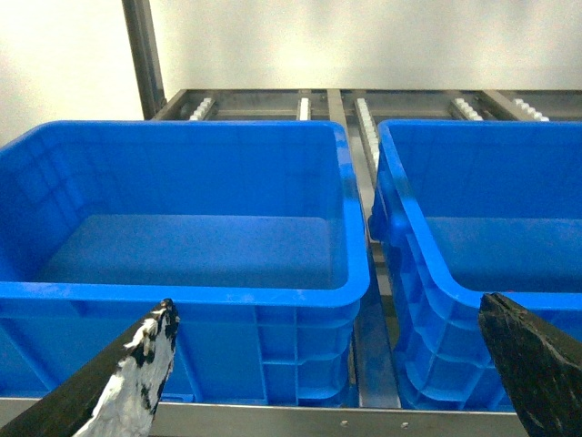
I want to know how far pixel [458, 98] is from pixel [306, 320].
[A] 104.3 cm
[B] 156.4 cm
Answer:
A
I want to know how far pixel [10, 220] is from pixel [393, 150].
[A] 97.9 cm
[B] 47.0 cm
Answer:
B
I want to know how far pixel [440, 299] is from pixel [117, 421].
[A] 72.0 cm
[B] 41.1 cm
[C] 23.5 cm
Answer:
C
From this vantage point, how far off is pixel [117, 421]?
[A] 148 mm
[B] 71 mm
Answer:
B
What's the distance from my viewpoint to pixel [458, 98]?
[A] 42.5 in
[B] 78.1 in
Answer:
A
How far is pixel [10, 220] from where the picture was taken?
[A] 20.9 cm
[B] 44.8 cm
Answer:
B
